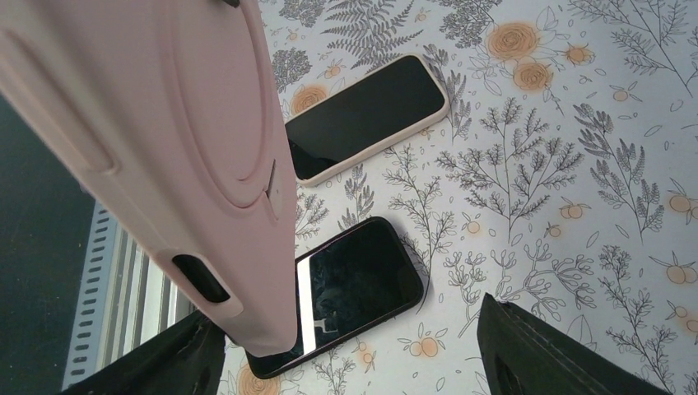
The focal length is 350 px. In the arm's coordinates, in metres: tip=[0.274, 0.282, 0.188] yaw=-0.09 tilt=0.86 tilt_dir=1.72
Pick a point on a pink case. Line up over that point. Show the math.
Pink case: pixel (137, 78)
Spot straight below the gripper: (425, 336)
Gap right in the image ≈ -0.009 m
Gap up in the image ≈ 0.027 m
Image right, in the arm's axes = (cos(yaw), sin(yaw)) = (cos(-0.09), sin(-0.09)) = (0.996, -0.090)
Image up, in the arm's axes = (-sin(yaw), cos(yaw)) = (0.090, 0.996)
Move = gap right · image right + gap up · image up = -0.009 · (0.996, -0.090) + 0.027 · (0.090, 0.996) = (-0.007, 0.028) m
Goal = tip + move = (0.274, 0.282) + (-0.007, 0.028) = (0.267, 0.310) m
Length of the move = √((-0.007)² + 0.028²) = 0.029 m
Lined up before moving (within 0.02 m)? 0.029 ≥ 0.02, so no
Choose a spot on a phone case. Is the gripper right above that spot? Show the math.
Phone case: pixel (388, 141)
Spot straight below the gripper: (425, 336)
Gap right in the image ≈ -0.018 m
Gap up in the image ≈ 0.156 m
Image right, in the arm's axes = (cos(yaw), sin(yaw)) = (cos(-0.09), sin(-0.09)) = (0.996, -0.090)
Image up, in the arm's axes = (-sin(yaw), cos(yaw)) = (0.090, 0.996)
Move = gap right · image right + gap up · image up = -0.018 · (0.996, -0.090) + 0.156 · (0.090, 0.996) = (-0.004, 0.157) m
Goal = tip + move = (0.274, 0.282) + (-0.004, 0.157) = (0.270, 0.439) m
Length of the move = √((-0.004)² + 0.157²) = 0.157 m
Lined up (within 0.02 m)? 0.157 ≥ 0.02, so no
